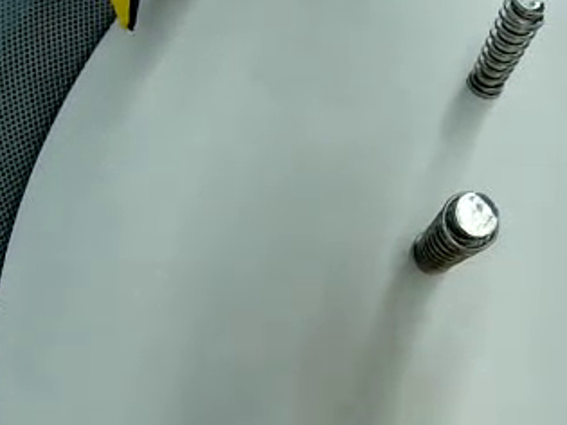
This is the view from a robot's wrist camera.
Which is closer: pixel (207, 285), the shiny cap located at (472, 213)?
The shiny cap located at (472, 213).
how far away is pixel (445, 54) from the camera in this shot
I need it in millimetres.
164 mm.
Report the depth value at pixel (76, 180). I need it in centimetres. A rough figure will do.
18 cm.
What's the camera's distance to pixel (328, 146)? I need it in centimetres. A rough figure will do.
16 cm.
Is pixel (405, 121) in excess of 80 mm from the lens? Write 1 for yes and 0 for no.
1
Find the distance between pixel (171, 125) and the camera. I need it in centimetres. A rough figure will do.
18 cm.
